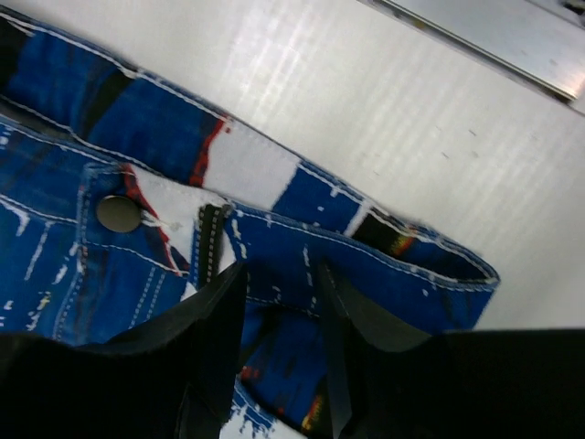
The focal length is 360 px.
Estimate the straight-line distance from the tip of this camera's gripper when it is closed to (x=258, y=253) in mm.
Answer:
11

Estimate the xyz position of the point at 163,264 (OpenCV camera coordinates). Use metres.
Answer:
(-0.056, 0.018, 0.155)

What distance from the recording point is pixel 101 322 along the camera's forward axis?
16.4cm

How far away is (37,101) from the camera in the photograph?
14.1 cm

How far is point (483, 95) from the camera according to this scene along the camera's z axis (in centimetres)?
12.5

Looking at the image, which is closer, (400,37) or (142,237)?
(400,37)

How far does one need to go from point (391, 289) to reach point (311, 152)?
6.4 centimetres

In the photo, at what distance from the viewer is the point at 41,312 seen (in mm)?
163

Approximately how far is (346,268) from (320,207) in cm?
2.7

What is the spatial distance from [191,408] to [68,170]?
0.118 metres

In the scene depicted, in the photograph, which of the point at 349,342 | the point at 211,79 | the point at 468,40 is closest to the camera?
the point at 349,342

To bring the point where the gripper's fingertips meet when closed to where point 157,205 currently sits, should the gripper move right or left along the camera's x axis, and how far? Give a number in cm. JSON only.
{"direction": "left", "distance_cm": 5.0}

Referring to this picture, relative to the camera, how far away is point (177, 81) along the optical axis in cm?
14.9

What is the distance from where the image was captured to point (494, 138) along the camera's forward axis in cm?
12.7

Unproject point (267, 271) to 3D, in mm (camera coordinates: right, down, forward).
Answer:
(-11, 21, 152)

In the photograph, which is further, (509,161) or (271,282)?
(271,282)

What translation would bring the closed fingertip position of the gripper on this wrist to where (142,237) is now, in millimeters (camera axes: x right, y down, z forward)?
(-59, -13, 3)

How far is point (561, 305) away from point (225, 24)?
0.556ft

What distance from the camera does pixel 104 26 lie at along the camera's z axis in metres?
0.150

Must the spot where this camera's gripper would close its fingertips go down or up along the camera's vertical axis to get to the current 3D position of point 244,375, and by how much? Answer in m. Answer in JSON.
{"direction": "down", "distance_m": 0.051}

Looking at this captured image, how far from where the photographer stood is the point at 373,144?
5.43 inches

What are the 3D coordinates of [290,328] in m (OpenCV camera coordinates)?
(-0.002, 0.047, 0.159)

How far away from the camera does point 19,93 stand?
140mm

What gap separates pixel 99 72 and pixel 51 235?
0.232 feet

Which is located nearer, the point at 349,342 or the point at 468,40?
the point at 349,342

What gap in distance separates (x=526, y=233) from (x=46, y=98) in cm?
19.2

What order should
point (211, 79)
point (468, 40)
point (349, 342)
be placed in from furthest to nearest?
point (211, 79) → point (468, 40) → point (349, 342)
